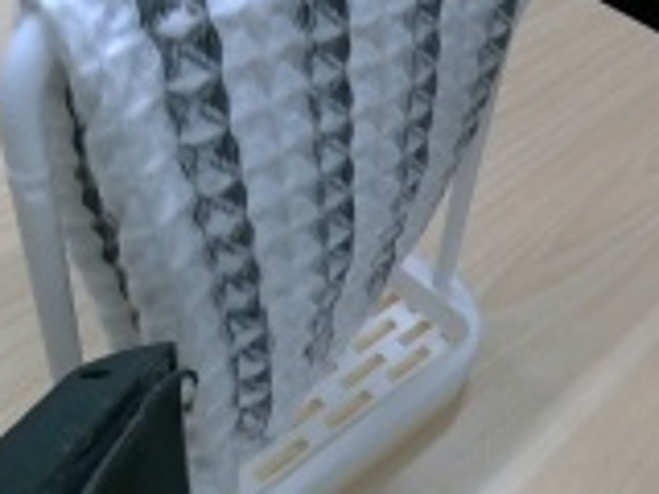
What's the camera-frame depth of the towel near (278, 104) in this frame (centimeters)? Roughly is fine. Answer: 18 cm or so.
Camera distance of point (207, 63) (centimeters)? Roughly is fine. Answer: About 16 cm.
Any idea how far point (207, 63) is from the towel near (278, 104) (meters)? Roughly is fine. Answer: About 0.02 m, straight-line.
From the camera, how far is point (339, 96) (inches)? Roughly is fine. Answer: 8 in.
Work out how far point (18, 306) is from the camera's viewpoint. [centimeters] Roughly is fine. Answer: I'd say 35 cm.
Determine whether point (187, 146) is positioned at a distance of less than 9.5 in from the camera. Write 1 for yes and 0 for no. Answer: 1
